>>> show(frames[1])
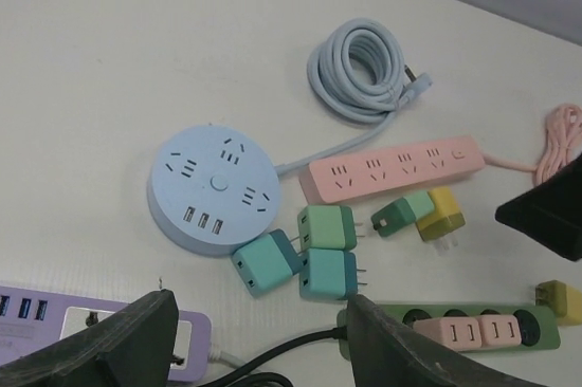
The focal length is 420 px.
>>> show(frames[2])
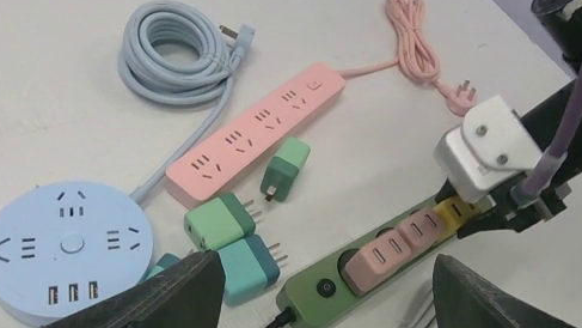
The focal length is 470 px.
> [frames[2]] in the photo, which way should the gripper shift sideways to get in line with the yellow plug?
right
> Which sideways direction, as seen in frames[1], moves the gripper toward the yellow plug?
right
